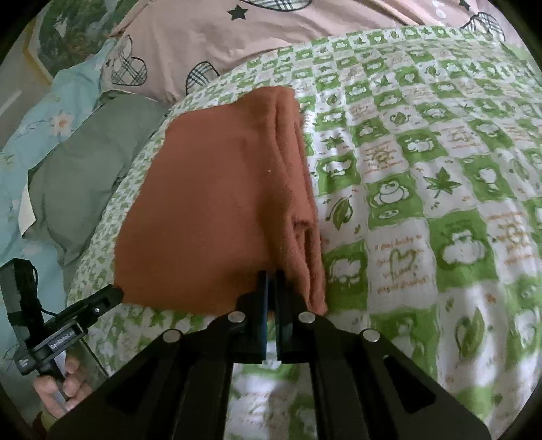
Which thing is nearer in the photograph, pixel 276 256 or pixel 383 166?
pixel 276 256

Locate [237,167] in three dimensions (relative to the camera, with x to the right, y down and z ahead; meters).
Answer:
(-0.026, -0.047, 0.170)

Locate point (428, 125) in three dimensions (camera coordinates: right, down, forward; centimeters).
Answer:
(14.5, -8.9, 13.4)

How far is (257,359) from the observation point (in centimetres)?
6.6

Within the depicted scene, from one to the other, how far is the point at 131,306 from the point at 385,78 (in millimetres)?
434

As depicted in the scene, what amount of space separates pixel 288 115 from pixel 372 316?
0.181 meters

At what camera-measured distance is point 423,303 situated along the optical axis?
7.8cm

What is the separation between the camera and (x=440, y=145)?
117 mm

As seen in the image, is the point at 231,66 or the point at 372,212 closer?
the point at 372,212

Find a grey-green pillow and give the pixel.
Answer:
(84,162)

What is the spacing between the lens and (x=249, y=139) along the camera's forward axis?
18.3 cm

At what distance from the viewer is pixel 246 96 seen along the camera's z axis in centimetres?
25.8

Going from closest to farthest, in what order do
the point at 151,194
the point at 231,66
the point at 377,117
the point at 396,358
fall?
the point at 396,358, the point at 377,117, the point at 151,194, the point at 231,66

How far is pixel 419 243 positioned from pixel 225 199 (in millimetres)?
138

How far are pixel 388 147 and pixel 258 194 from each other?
120 mm

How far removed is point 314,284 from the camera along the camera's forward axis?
0.392 ft

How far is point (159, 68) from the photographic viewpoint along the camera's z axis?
41.8 centimetres

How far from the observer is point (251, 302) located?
94 mm
